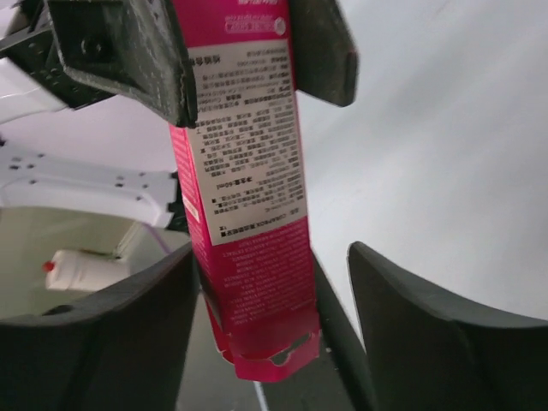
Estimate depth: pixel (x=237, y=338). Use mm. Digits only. 109
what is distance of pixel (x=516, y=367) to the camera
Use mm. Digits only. 47
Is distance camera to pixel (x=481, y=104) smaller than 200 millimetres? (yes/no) no
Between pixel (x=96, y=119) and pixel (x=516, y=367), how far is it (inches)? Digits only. 29.8
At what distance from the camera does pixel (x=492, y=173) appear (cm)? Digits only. 31.4
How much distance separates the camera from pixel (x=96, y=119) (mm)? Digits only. 662
